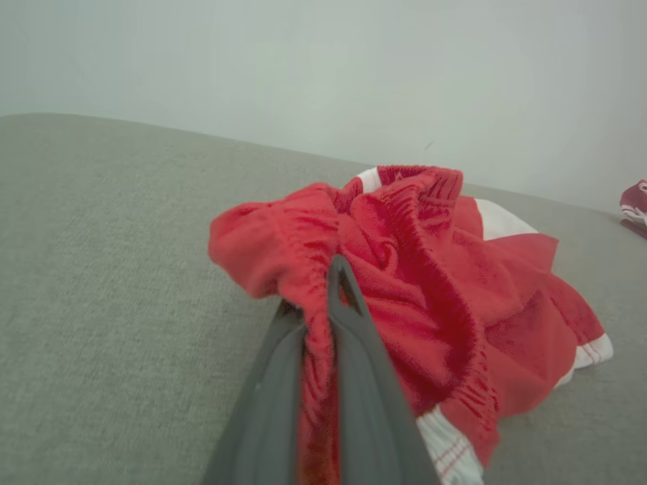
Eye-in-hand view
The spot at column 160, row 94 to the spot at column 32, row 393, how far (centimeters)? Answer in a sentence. They're about 52.0 cm apart.
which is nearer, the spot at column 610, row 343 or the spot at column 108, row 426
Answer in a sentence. The spot at column 108, row 426 is the nearer one.
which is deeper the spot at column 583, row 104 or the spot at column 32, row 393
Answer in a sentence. I think the spot at column 583, row 104.
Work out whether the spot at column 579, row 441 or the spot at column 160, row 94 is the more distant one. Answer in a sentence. The spot at column 160, row 94, it's more distant.
